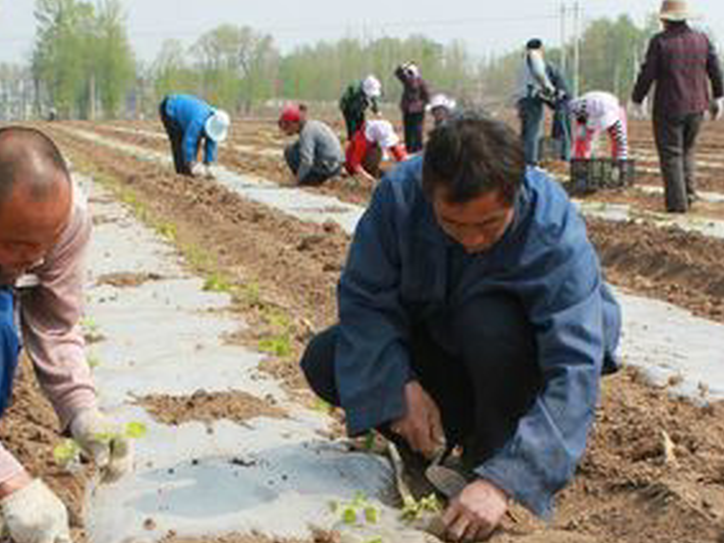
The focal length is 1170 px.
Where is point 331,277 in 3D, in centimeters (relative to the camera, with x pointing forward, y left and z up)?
(657, 17, -4)

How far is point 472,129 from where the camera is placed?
2611 millimetres

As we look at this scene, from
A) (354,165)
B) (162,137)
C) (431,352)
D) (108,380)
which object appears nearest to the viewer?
(431,352)

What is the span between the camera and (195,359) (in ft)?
15.5

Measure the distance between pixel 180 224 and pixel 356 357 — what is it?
23.5 ft

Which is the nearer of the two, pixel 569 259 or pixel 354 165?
pixel 569 259

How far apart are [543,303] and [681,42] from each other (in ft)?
22.2

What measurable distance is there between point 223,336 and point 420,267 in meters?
2.25

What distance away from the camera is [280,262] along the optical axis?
23.9 ft

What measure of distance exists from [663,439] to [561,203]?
3.04 feet

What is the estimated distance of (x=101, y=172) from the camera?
1664 cm

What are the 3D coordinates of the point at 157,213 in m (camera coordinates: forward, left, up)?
(10.69, 1.86, 0.52)

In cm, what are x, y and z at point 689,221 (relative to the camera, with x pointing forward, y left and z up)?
(843, -236, 36)

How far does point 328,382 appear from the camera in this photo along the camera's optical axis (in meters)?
3.33

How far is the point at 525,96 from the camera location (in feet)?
39.0

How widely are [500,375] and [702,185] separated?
9.54 metres

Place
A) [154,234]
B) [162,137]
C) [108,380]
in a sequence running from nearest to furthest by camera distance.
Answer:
[108,380] → [154,234] → [162,137]

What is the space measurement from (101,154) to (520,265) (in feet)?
65.6

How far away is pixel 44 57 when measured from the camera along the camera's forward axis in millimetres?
81206

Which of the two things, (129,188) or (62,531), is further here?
(129,188)

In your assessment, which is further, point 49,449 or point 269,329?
point 269,329

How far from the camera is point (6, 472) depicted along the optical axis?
8.19ft

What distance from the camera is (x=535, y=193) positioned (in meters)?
2.86
